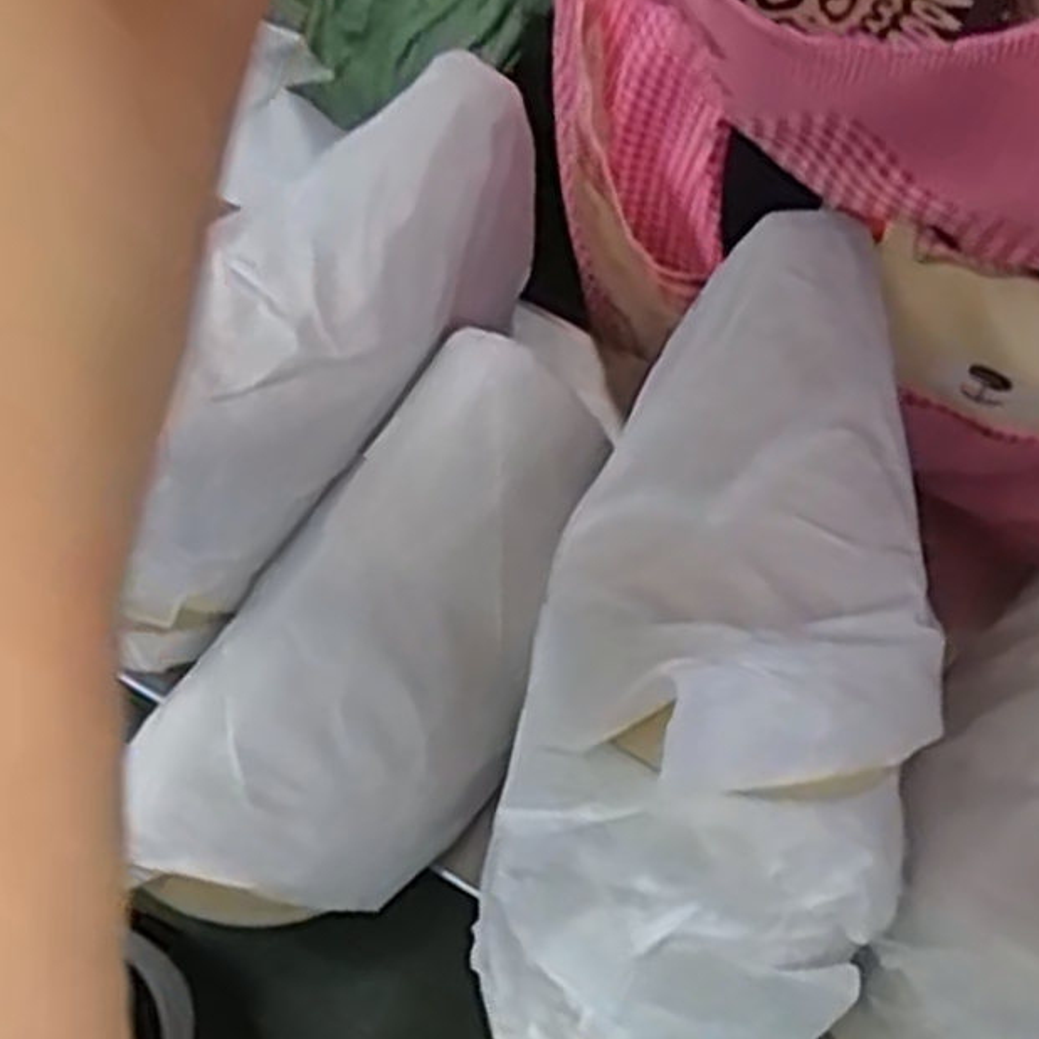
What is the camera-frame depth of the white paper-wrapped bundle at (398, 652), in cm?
45.6
